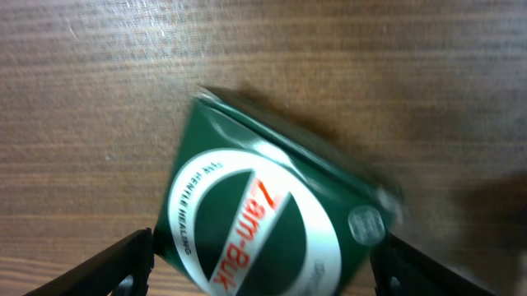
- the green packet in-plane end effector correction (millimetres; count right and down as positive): +5, -19
